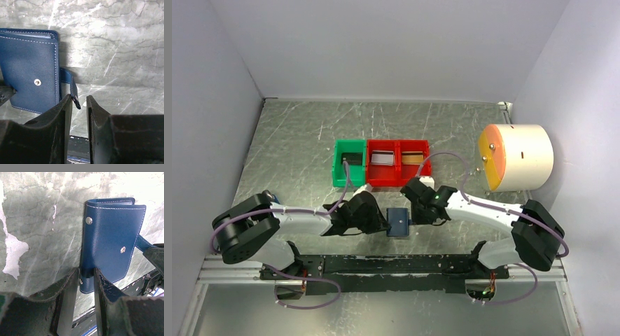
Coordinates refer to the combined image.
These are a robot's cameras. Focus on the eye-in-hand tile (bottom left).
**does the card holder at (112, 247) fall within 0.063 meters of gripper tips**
yes

